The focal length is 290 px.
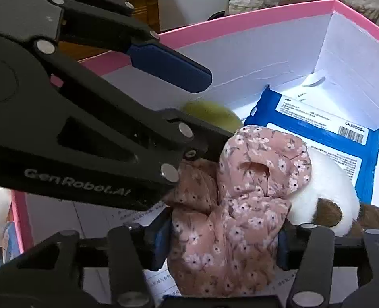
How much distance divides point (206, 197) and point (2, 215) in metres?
0.576

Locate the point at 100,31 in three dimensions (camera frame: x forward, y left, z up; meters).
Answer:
(0.138, 0.047, 0.062)

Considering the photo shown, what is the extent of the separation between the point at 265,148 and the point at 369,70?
0.180 metres

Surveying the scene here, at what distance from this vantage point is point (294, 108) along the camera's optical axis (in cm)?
26.7

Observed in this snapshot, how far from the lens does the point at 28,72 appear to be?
7.8 centimetres

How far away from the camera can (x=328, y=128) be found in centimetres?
25.0

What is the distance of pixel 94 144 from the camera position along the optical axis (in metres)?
0.084

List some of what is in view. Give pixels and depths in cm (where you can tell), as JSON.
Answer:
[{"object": "ball", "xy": [213, 115]}, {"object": "pink floral cloth", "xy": [235, 213], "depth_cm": 11.2}]

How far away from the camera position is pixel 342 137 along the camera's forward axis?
0.798 ft

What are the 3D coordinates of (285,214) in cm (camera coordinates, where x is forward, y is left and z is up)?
(11.5, -3.9, -2.5)

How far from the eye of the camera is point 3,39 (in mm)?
78

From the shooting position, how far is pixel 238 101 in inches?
11.25

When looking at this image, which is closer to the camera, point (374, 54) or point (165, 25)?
point (374, 54)

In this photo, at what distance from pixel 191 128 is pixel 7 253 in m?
0.222

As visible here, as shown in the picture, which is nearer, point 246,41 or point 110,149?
point 110,149

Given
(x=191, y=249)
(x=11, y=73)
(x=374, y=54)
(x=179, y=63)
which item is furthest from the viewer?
(x=374, y=54)

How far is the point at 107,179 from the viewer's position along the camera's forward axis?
0.080 m

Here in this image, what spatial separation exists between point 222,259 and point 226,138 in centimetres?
5.3
